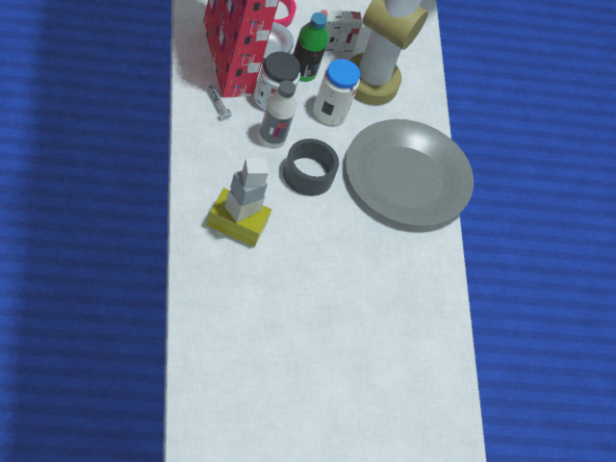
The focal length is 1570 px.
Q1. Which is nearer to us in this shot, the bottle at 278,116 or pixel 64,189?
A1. bottle at 278,116

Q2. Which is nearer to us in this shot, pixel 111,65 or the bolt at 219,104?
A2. bolt at 219,104

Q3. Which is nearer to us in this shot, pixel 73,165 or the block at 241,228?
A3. block at 241,228

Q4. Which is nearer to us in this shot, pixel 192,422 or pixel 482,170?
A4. pixel 192,422

